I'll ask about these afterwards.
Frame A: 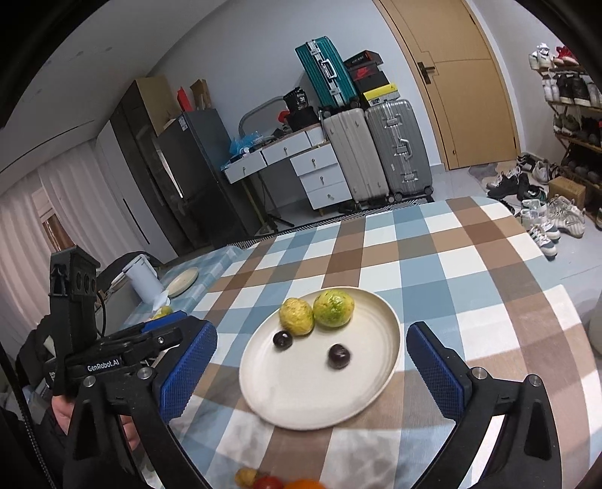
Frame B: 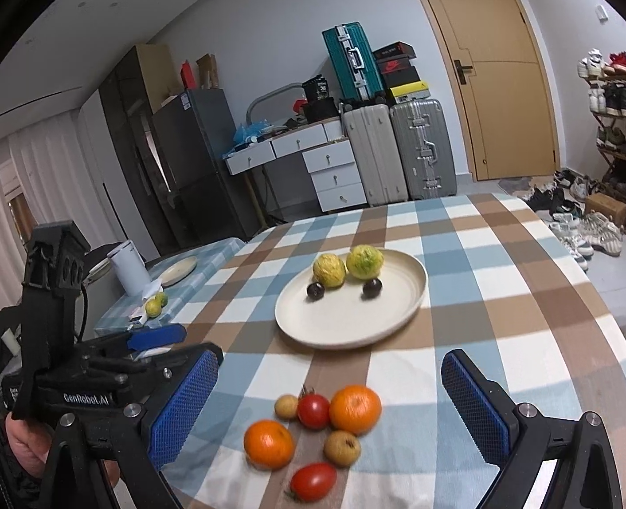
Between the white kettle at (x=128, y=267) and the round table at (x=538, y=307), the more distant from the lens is the white kettle.
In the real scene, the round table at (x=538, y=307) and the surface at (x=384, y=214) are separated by 42 centimeters, point to point.
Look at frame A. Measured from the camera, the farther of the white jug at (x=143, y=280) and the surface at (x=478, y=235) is the white jug at (x=143, y=280).
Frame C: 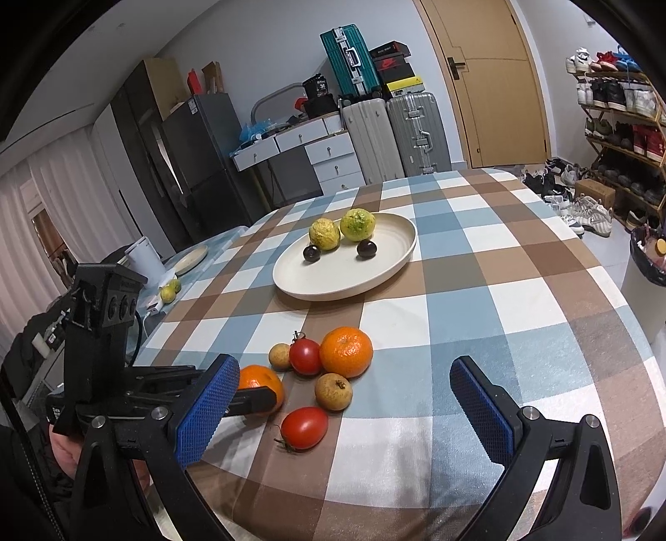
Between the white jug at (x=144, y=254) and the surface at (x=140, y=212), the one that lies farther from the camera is the surface at (x=140, y=212).
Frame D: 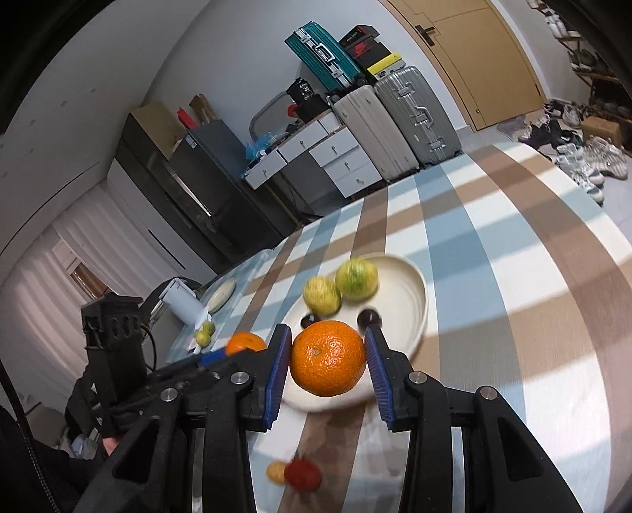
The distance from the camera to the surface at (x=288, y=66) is 155 centimeters.
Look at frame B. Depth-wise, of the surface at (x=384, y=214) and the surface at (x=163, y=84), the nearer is the surface at (x=384, y=214).
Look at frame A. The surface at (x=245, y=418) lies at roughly 22 centimeters from the camera.
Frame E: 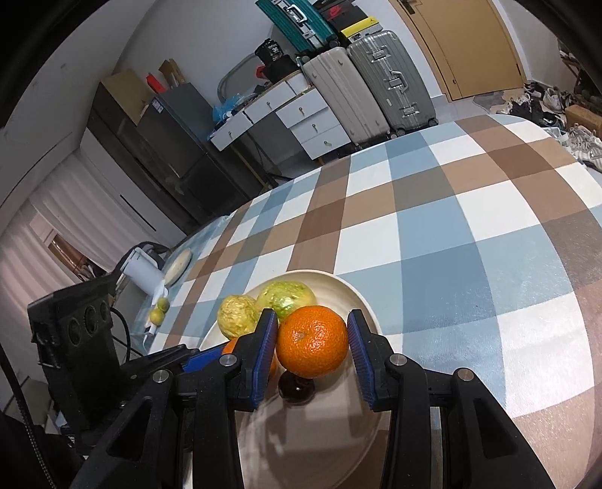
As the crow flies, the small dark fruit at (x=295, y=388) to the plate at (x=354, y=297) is 7 centimeters.
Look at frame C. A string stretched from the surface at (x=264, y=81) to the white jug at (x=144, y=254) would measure 195 centimeters.
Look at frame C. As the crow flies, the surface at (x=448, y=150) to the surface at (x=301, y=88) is 138 centimeters.
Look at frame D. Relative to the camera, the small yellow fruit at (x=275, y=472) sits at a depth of 15 centimeters.
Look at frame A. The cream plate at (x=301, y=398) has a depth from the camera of 22 centimeters.
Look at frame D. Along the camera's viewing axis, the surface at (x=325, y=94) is 143 centimeters out.
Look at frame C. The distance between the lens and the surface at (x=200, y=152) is 176 centimeters.
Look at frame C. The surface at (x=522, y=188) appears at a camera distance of 38 centimeters.
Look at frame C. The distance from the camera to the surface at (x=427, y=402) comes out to 16 centimeters.
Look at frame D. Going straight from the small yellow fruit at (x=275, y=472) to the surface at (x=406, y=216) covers 39 centimeters.
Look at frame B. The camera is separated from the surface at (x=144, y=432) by 6 centimeters.
